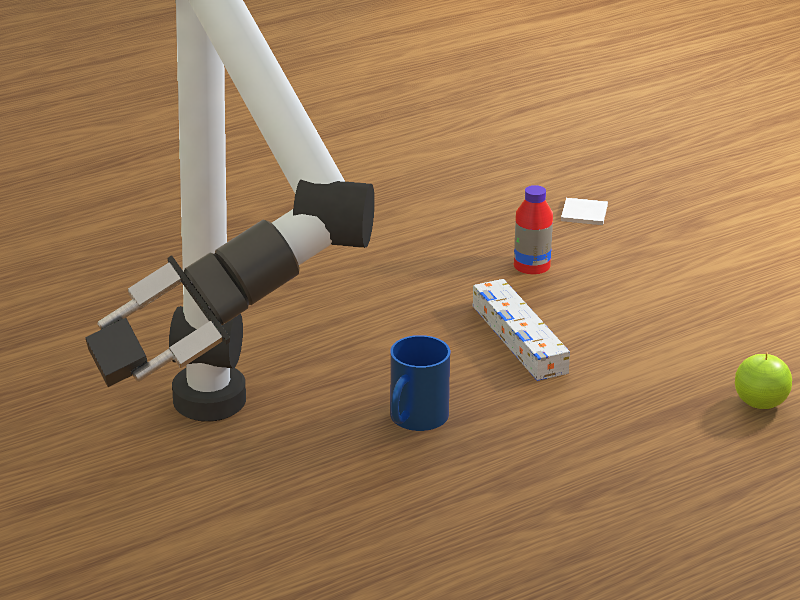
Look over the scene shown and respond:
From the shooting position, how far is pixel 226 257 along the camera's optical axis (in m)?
2.098

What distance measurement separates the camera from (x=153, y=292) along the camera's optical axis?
2104 mm

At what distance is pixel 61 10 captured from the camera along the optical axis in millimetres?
3650

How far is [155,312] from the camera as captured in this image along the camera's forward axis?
2717 millimetres

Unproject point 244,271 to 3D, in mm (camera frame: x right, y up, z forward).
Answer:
(-168, 31, 2093)

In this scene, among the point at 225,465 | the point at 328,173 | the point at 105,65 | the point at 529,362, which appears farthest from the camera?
the point at 105,65

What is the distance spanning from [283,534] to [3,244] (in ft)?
2.713

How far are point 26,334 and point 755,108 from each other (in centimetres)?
133.9

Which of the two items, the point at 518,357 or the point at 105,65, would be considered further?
the point at 105,65

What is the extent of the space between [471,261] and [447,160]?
0.328m

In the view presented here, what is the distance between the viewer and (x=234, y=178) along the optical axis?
3067mm

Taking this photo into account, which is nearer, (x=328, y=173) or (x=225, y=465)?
(x=328, y=173)

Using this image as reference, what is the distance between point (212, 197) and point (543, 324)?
1.712 feet

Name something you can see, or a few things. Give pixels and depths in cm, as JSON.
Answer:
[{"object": "box", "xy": [521, 329], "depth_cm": 261.5}, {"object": "block", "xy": [116, 351], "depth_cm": 206.6}]

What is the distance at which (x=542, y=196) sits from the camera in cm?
276.5

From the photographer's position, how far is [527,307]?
8.743ft

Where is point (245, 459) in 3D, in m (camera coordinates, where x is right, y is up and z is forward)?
(-0.192, -0.199, 2.417)

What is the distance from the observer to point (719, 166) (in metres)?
3.113
